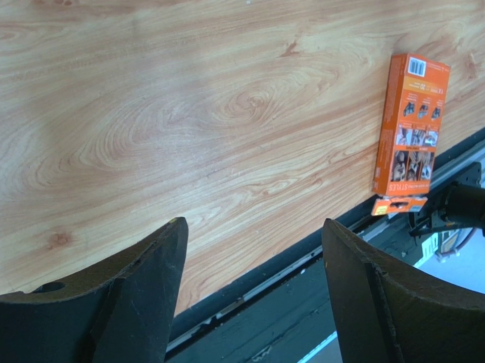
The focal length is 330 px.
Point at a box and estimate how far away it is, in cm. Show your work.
Pixel: (419, 76)
Edges: (399, 211), (421, 56)
Size in the image = √((421 - 399)² + (211 - 56)²) = 157 px
Real size ≈ 20.4 cm
Distance from the camera = focal length × real size / size in the image = 330 × 20.4 / 157 = 42.9 cm
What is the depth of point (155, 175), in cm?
27.4
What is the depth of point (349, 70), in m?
0.371
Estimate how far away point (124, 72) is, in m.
0.245
